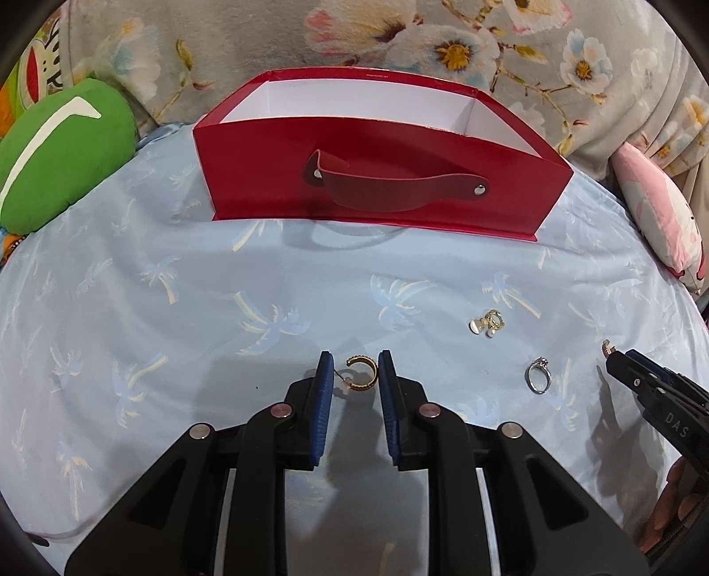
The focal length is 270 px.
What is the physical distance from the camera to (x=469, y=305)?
0.175 metres

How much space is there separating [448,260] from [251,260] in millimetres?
147

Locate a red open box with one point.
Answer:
(380, 177)

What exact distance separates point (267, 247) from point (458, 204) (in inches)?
6.25

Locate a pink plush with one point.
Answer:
(660, 212)

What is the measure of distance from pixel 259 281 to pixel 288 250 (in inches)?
1.33

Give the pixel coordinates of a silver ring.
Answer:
(538,377)

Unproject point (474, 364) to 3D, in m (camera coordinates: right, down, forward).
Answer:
(0.071, 0.045, 0.146)

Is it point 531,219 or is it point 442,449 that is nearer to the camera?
point 442,449

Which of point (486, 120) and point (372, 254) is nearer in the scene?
point (372, 254)

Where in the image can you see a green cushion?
(58, 155)

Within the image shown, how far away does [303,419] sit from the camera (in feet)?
0.255

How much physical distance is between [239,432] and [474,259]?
0.202 metres

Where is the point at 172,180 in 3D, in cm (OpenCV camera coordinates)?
(-22.2, -13.1, 26.2)

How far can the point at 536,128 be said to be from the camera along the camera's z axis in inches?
16.97

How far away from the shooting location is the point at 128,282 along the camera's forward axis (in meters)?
0.161

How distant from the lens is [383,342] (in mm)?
152

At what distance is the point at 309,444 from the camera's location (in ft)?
0.226

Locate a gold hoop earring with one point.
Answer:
[361,375]

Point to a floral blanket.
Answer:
(399, 40)

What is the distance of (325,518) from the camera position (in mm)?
86

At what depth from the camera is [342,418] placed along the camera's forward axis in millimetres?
120

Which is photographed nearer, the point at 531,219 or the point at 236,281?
the point at 236,281
